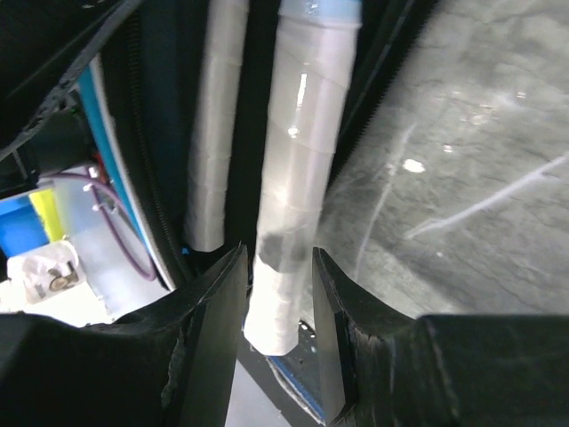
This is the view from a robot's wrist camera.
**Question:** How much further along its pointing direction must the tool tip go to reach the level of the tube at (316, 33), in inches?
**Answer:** 1.1 inches

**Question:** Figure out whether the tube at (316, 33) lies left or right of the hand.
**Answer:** Right

